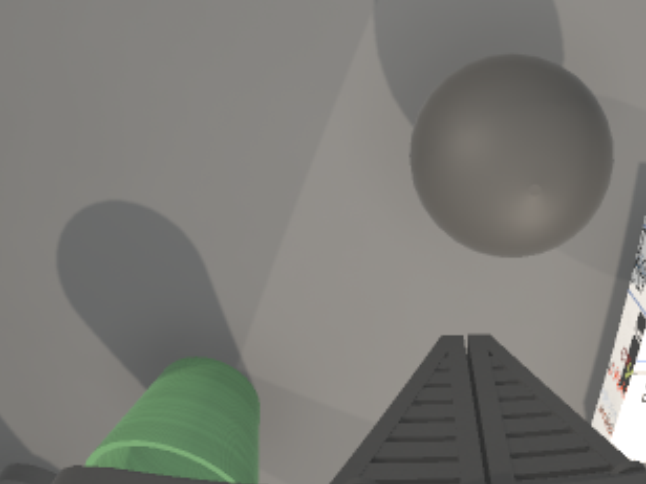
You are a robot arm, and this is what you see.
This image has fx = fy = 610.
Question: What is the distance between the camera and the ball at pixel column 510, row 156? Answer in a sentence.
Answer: In this image, the depth of the ball at pixel column 510, row 156 is roughly 0.174 meters.

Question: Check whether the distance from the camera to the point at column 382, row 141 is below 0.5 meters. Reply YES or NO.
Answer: YES

